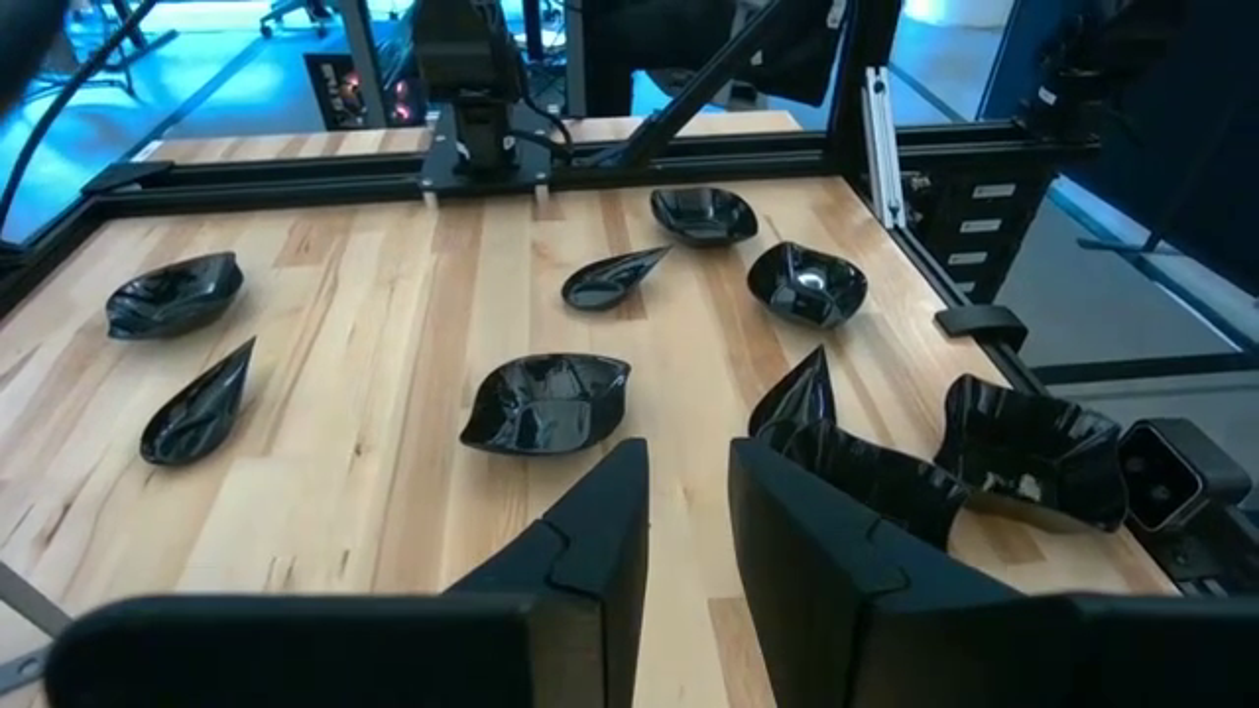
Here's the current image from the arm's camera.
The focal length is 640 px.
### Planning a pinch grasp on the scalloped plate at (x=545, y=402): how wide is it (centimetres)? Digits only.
8.9

